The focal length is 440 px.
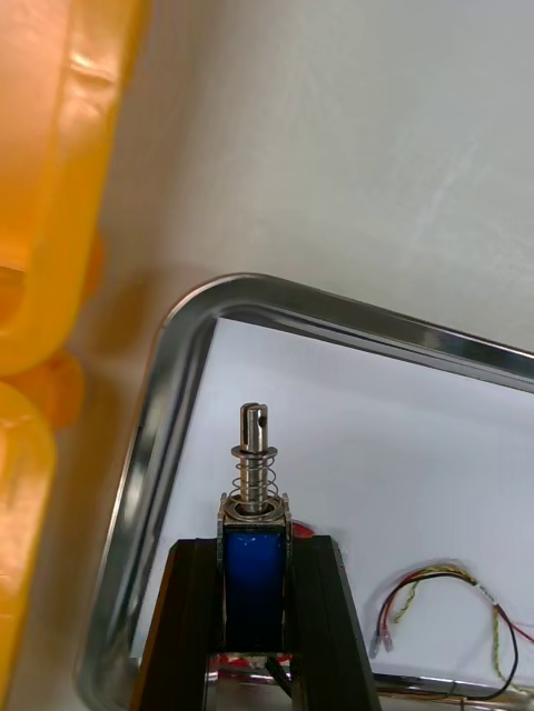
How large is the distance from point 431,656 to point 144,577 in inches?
7.93

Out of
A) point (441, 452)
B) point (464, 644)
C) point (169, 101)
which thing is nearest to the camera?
point (169, 101)

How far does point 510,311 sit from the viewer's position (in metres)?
0.224

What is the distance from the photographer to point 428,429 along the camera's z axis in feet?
0.777

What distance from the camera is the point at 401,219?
204 mm

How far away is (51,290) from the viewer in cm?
13.0

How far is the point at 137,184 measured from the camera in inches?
7.34

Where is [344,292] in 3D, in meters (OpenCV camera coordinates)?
(0.042, -0.025, 0.210)

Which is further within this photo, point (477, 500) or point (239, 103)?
point (477, 500)

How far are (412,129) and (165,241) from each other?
0.121m

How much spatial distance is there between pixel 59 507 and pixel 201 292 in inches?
5.54

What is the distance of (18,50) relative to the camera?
16.6 centimetres

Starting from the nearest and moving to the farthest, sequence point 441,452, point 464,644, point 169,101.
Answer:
1. point 169,101
2. point 441,452
3. point 464,644

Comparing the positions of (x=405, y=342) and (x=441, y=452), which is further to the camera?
(x=441, y=452)

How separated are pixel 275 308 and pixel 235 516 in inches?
3.99

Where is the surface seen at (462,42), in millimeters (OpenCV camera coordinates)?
(89, -130, 186)

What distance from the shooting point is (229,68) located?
17.8 centimetres

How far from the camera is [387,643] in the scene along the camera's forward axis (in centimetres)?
27.8

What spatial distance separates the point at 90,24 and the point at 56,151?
0.033 metres

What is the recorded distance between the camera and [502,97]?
0.638 feet

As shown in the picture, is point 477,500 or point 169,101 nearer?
point 169,101

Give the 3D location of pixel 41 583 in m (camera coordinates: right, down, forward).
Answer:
(-0.116, 0.130, 0.234)

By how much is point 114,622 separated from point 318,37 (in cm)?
29.0
